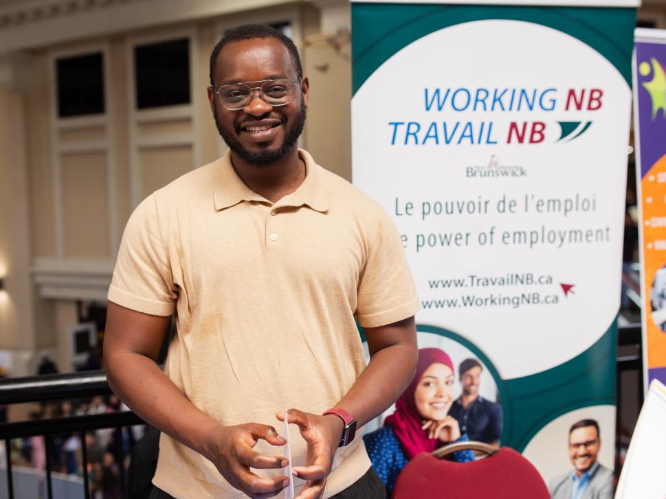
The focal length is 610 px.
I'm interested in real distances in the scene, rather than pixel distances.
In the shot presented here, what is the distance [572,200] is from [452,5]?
0.75m

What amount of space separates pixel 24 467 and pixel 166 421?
25.4 ft

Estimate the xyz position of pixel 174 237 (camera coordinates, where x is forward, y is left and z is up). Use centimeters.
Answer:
(123, 32, 2)

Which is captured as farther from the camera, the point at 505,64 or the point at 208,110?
the point at 208,110

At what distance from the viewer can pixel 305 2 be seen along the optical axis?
26.1ft

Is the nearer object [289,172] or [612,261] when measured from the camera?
[289,172]

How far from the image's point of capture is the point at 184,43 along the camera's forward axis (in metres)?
9.26

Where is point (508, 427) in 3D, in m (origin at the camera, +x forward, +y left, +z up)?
(2.09, -0.60, -0.61)

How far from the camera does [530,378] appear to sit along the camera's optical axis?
2.08 metres

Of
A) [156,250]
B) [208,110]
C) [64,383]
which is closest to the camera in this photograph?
[156,250]

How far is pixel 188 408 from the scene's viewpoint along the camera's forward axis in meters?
1.17

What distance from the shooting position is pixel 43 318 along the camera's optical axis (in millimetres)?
11246

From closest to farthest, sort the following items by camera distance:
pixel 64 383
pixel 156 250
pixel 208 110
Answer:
pixel 156 250
pixel 64 383
pixel 208 110

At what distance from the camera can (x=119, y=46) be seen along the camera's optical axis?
999cm

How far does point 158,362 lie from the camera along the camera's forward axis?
1385 millimetres

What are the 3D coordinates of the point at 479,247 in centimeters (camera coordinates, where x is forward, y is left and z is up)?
(200, -48, 1)

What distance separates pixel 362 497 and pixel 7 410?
1016cm

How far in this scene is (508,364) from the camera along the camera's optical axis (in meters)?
2.07

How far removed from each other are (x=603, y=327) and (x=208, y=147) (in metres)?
7.85

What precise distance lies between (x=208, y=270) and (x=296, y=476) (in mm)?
439

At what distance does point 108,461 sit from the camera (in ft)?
21.0

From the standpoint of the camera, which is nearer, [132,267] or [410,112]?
[132,267]

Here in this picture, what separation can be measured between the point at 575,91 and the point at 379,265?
1111mm
